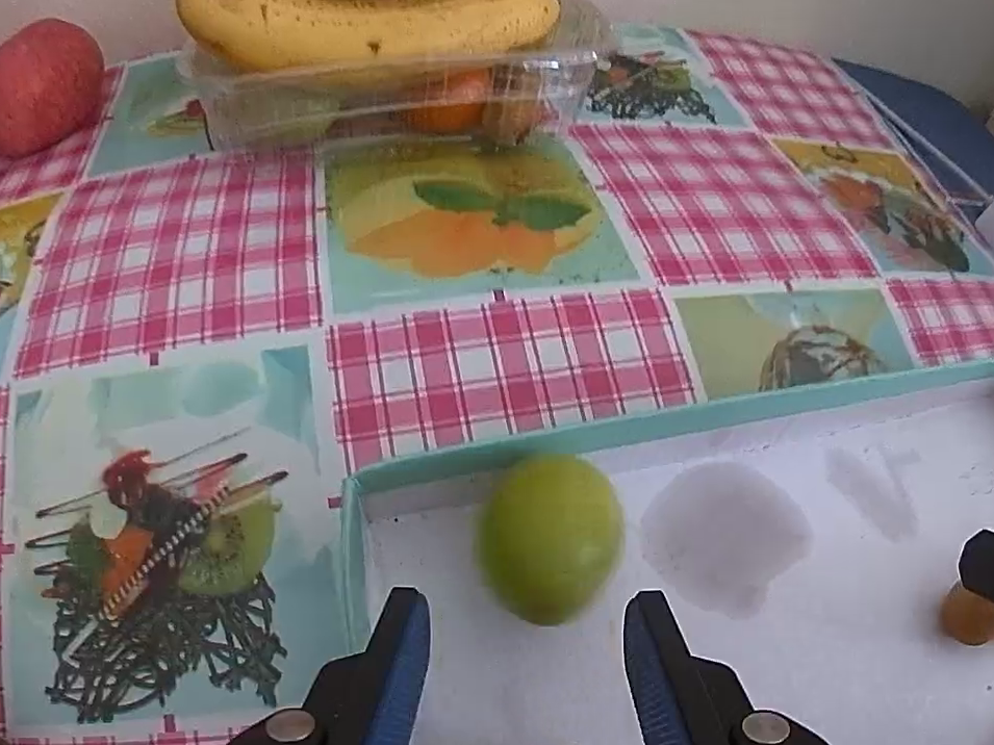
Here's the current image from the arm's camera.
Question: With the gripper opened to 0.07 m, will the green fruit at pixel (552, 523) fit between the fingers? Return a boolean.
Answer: true

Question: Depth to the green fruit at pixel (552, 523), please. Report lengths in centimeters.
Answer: Approximately 14.2 cm.

